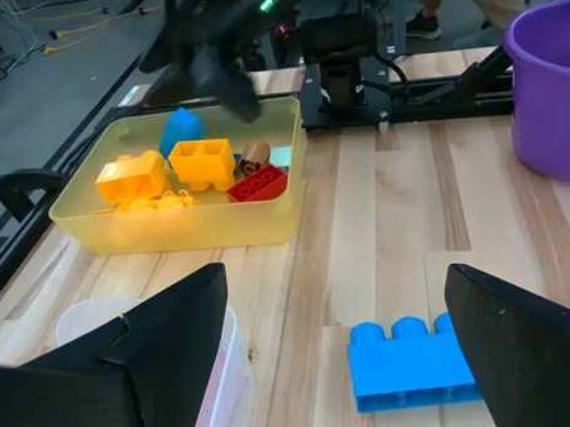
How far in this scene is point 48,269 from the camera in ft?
1.539

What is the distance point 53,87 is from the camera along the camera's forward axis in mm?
3230

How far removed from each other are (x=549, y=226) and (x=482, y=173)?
9.3 centimetres

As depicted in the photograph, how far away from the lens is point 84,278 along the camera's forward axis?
0.448 meters

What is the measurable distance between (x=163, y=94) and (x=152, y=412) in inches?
12.44

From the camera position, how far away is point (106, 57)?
3.486m

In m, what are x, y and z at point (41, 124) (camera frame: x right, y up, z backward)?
(-1.643, 0.601, -2.813)

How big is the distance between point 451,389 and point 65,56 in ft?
14.057

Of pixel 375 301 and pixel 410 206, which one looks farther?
pixel 410 206

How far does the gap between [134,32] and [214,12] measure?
405.1 centimetres

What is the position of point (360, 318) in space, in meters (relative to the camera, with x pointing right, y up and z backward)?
(0.065, -0.090, -0.345)

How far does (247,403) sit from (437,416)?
0.141m

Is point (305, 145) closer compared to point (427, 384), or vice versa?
point (427, 384)

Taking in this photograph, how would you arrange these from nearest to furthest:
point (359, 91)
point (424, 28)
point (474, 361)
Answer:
1. point (474, 361)
2. point (359, 91)
3. point (424, 28)

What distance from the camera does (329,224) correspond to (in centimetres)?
43.0

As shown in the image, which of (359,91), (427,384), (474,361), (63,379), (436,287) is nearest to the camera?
(63,379)

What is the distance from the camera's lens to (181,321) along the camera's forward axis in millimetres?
76

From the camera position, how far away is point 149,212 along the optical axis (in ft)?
1.323

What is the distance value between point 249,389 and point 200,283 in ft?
0.855

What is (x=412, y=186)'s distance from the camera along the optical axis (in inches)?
17.50

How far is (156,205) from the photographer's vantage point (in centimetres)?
42.2

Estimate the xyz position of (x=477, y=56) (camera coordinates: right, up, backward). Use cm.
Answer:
(29.6, 24.2, -61.3)
